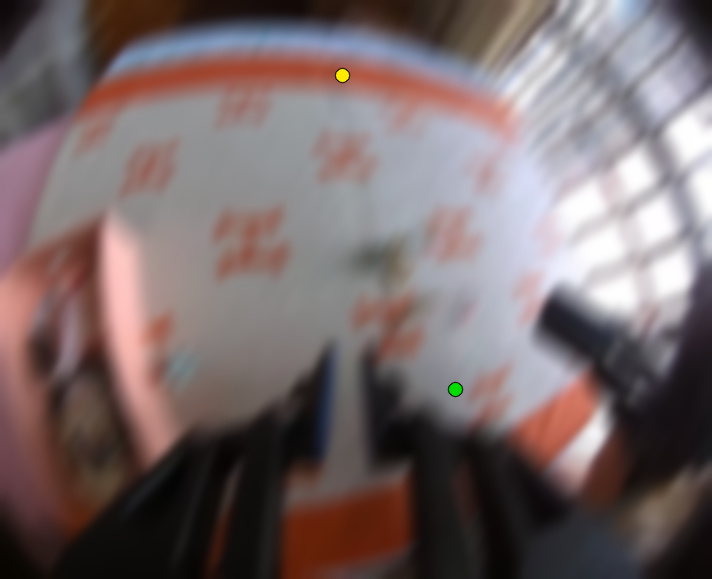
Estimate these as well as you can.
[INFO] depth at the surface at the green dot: 19.1 cm
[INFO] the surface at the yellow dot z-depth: 26.0 cm
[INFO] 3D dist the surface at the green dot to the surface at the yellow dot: 34.7 cm
